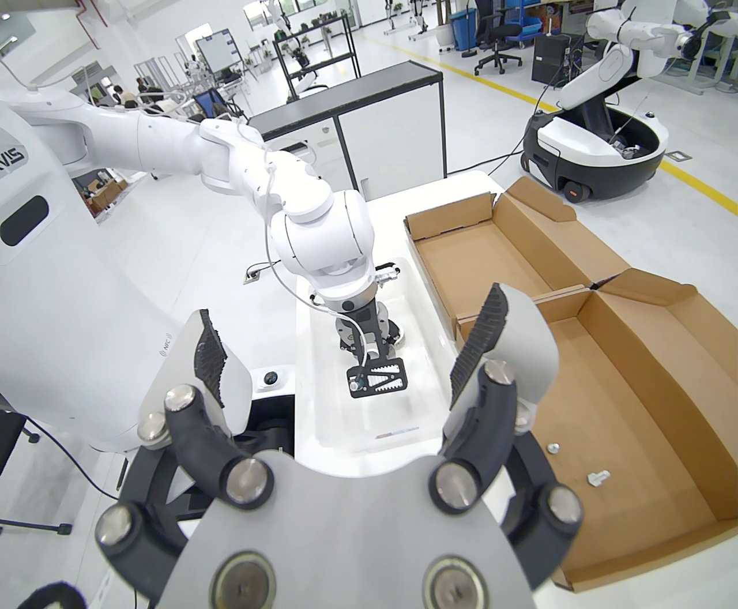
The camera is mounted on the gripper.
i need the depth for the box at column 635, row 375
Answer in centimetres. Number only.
35.3
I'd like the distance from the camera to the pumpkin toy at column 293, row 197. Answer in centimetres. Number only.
not found
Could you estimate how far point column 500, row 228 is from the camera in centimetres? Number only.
63.8
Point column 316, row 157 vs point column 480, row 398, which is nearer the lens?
point column 480, row 398
